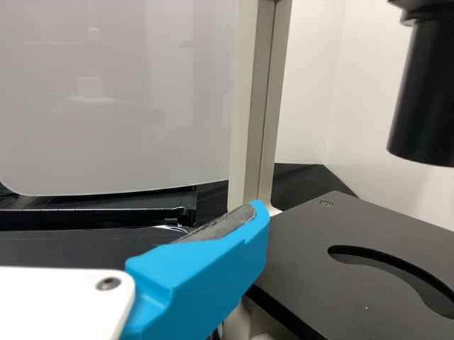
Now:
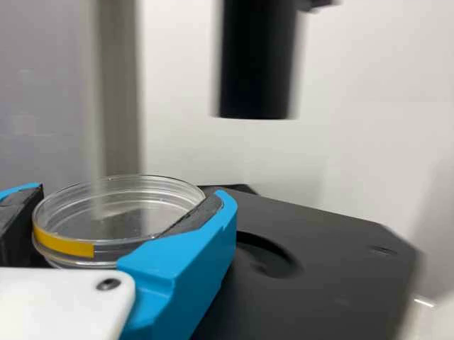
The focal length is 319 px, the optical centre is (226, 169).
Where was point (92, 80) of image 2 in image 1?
[239, 126]
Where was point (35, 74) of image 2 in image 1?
[167, 104]
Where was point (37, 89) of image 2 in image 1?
[167, 117]
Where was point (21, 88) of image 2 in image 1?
[155, 116]
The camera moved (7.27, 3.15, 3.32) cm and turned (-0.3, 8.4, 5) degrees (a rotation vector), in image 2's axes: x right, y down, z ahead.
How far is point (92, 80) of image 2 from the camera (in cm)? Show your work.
Match in image 1: (239, 126)
Lens distortion: small
With the camera's turn undone = (239, 126) rotated by (0.3, -8.4, -5) degrees = (188, 125)
Parallax in x = 188 - 92 = 96 px
Pixels from centre = 188 - 226 = -38 px
Depth = (focal length × move right - pixels from centre × move ahead) / parallax = (319 × 7.27 - (-38) × 3.32) / 96 = (2319.13 - (-126.16)) / 96 = 2445.29 / 96 = 25.5 cm
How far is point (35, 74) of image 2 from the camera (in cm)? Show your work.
Match in image 1: (167, 104)
Lens distortion: small
With the camera's turn undone = (167, 104) rotated by (0.3, -8.4, -5) degrees = (111, 107)
Parallax in x = 111 - 35 = 76 px
Pixels from centre = 111 - 226 = -115 px
Depth = (focal length × move right - pixels from centre × move ahead) / parallax = (319 × 7.27 - (-115) × 3.32) / 76 = (2319.13 - (-381.8)) / 76 = 2700.93 / 76 = 35.5 cm
